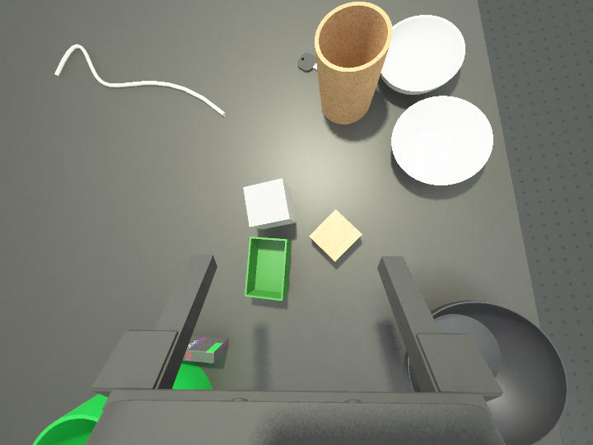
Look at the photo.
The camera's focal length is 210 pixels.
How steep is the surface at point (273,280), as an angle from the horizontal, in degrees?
0
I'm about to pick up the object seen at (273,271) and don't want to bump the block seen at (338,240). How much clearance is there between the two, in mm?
25
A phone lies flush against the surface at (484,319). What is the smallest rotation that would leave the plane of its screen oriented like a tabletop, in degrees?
45
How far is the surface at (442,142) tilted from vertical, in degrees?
90
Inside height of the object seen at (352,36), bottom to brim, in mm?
85
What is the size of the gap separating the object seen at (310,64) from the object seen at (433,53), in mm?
60
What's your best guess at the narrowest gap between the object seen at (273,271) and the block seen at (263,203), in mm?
11
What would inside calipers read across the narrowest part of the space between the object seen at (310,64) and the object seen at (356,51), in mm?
12
